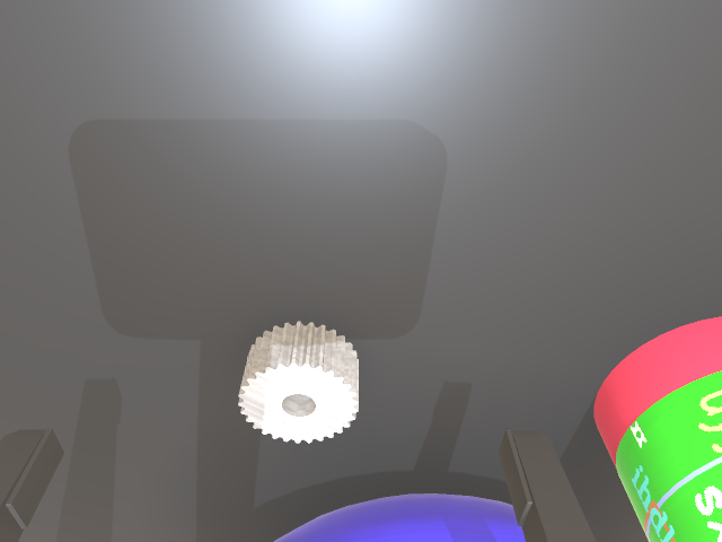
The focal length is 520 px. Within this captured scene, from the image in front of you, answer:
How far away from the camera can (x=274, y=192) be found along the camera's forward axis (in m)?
0.10

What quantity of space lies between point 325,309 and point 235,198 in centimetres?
3.4

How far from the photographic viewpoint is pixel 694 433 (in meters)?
0.11

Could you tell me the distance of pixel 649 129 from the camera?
3.81 inches

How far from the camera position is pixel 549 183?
103 mm

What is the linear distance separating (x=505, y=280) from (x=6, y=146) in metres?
0.10

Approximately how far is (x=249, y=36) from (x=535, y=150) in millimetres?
55

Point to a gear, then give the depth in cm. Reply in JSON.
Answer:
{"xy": [305, 372], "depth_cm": 11.4}

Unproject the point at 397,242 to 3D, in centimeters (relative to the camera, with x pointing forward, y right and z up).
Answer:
(11.1, 0.8, 0.6)

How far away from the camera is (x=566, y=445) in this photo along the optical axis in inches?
5.94

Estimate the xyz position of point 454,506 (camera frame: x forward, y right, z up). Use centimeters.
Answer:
(13.3, 2.4, -6.0)

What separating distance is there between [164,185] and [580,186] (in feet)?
0.27

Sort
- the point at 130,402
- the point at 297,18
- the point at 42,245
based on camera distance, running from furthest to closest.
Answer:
the point at 130,402, the point at 42,245, the point at 297,18

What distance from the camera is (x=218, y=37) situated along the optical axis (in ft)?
0.29

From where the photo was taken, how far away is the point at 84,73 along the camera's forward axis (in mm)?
90

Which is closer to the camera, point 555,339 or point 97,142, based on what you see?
point 97,142

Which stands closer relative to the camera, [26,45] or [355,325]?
[26,45]

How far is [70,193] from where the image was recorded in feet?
0.34
